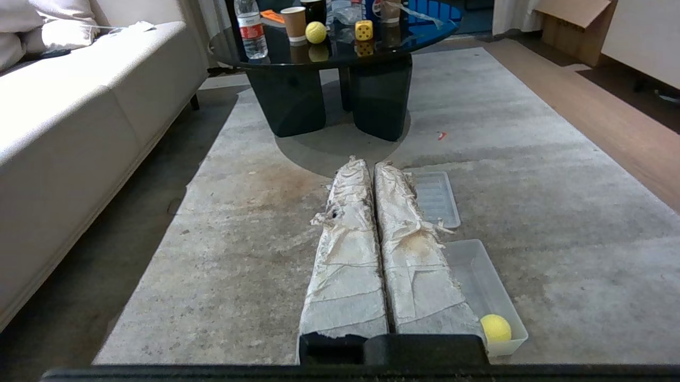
Q1. Estimate the real-world distance between the point at x=66, y=265 and the point at x=586, y=228. (Unit: cm) Leave out the unit.
A1. 152.9

Q2. camera distance: the point at x=90, y=262 less than the point at x=511, y=151?
A2. Yes.

Q3. Tell me the distance from the viewpoint to the point at x=166, y=246. (Unit: cm) Leave out the unit.
A3. 106.6

